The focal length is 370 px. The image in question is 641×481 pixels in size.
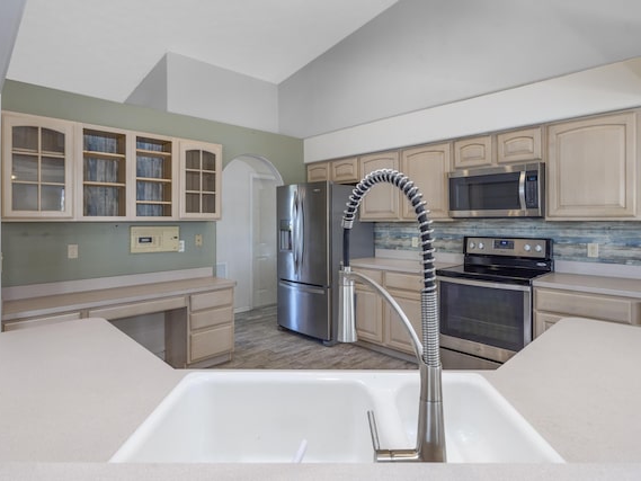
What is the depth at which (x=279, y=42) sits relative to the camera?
400 centimetres

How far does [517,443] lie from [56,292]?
3.17 m

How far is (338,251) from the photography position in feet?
12.3

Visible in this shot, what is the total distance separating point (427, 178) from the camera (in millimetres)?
3451

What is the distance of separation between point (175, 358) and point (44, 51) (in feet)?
10.3

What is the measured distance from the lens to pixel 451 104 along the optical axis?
330cm

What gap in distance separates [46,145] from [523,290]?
352 centimetres

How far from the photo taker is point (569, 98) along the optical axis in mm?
2669

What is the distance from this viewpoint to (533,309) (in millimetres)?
2593

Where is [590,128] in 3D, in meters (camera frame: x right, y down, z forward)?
(1.90, -0.78, 2.59)

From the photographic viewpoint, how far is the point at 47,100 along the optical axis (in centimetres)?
271

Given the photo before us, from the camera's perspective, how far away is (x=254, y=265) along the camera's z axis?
5442mm

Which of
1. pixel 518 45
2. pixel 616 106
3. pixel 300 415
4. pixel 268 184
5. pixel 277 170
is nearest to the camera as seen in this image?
pixel 300 415

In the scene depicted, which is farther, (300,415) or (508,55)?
(508,55)

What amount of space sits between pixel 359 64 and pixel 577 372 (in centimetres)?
384

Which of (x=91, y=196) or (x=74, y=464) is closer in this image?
(x=74, y=464)

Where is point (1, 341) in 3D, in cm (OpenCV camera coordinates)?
(-113, 36, 129)

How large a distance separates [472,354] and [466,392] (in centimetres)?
210

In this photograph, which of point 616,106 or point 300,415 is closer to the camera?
point 300,415

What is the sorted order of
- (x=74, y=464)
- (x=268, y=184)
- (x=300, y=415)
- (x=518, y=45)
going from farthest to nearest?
(x=268, y=184), (x=518, y=45), (x=300, y=415), (x=74, y=464)

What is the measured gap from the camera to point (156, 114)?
3.30 m

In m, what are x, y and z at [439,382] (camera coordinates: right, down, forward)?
(0.23, 0.27, 0.70)

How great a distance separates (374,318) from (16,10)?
326cm
